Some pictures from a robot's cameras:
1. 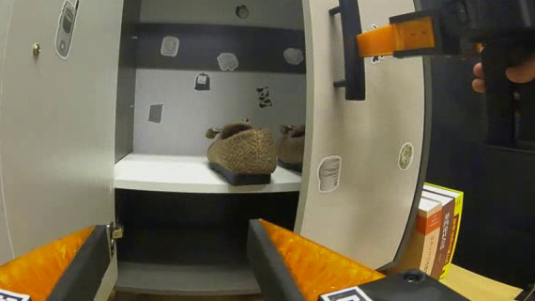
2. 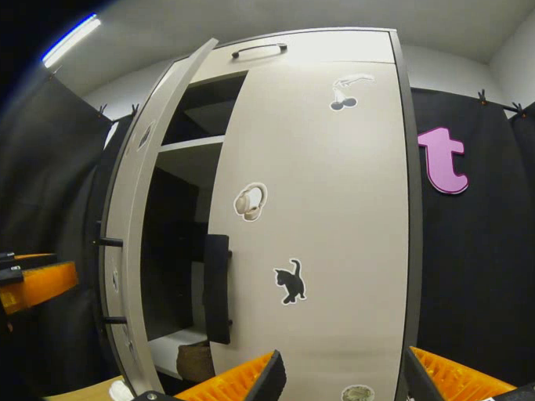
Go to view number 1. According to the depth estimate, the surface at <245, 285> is 45.2 centimetres from the camera.
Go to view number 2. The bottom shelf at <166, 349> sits 40.9 centimetres from the camera.
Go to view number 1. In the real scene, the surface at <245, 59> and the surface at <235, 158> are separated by 41.4 centimetres, point to point.
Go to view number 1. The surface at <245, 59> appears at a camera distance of 72.7 centimetres.
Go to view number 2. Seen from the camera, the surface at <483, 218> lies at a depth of 54.3 centimetres.
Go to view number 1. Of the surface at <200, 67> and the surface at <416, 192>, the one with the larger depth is the surface at <200, 67>.
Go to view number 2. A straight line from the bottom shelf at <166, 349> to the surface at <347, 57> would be 71.6 centimetres long.
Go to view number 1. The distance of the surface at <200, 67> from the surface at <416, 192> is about 58.2 centimetres.
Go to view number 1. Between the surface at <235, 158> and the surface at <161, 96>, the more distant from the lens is the surface at <161, 96>.
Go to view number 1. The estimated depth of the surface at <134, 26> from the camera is 55.5 centimetres.
